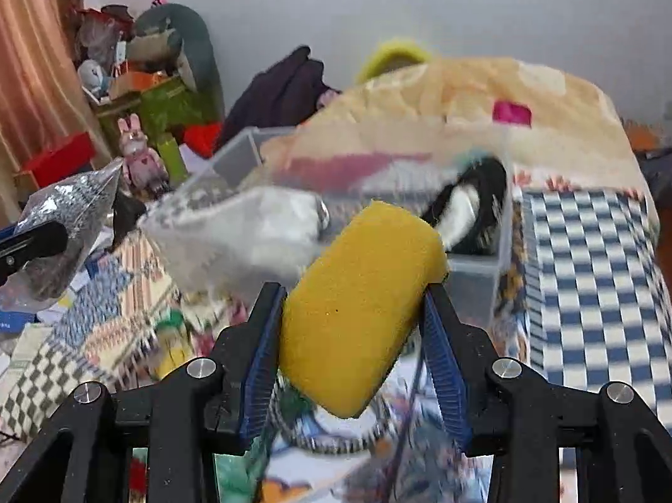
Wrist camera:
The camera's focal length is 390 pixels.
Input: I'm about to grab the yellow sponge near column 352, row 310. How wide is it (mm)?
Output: 34
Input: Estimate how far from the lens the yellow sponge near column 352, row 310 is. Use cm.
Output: 10
